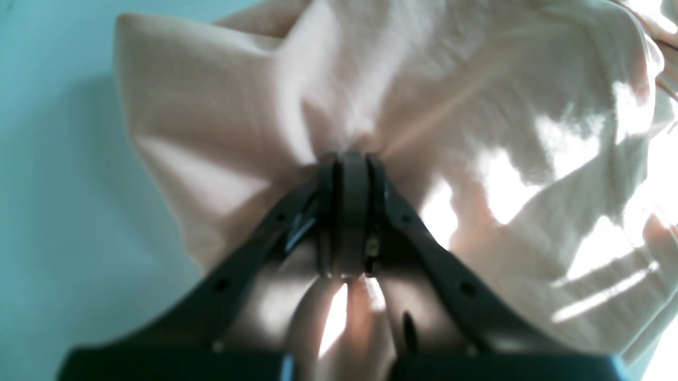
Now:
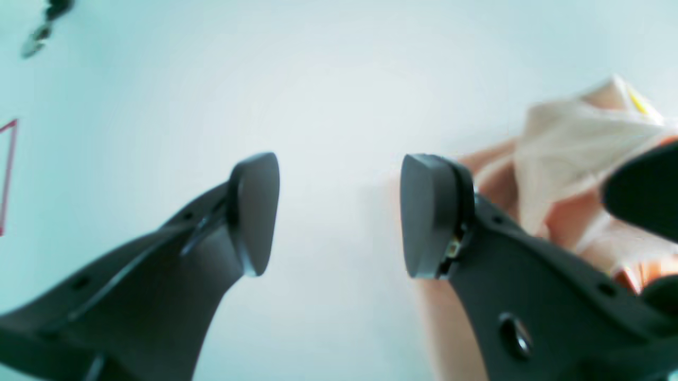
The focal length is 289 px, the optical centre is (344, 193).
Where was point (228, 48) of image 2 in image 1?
out of view
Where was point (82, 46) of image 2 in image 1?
out of view
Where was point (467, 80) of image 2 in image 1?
out of view
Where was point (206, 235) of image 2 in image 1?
on the gripper
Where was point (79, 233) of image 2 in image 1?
out of view
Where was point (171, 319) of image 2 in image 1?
on the gripper
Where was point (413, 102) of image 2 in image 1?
out of view
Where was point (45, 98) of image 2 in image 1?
out of view
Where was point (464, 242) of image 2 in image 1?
on the gripper
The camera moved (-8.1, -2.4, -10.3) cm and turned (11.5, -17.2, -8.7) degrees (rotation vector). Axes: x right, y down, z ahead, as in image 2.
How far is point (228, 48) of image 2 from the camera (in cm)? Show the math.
Same point in image 1: out of view, so can't triangulate
Estimated depth ≈ 30.5 cm
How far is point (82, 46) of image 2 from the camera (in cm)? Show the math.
Same point in image 1: out of view, so can't triangulate
Estimated depth ≈ 34.0 cm
